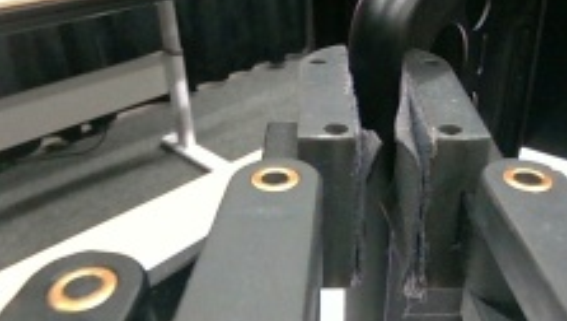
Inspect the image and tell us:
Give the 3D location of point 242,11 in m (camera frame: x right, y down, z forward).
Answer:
(-0.182, -0.681, 2.503)

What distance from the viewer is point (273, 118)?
2.242 metres

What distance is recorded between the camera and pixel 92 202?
184.3 centimetres

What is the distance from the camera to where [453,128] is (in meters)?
0.086

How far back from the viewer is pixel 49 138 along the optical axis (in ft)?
7.146

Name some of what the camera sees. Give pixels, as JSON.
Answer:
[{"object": "case", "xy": [453, 14]}]

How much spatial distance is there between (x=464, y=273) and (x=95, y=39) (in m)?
2.175

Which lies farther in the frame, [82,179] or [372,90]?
[82,179]

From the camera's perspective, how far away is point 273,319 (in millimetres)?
57

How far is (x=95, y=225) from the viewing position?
68.38 inches

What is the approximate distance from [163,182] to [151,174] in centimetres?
8.0

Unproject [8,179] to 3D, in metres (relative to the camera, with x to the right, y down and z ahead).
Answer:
(-0.949, 0.061, 2.016)

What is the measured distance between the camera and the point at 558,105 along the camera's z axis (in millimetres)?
1227

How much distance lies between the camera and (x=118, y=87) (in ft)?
6.198

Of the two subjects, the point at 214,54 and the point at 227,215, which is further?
the point at 214,54

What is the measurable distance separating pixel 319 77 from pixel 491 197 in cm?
4.4

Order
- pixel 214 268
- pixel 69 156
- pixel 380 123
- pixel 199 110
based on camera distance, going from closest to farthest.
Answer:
1. pixel 214 268
2. pixel 380 123
3. pixel 69 156
4. pixel 199 110

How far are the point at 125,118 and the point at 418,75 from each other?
2.418m
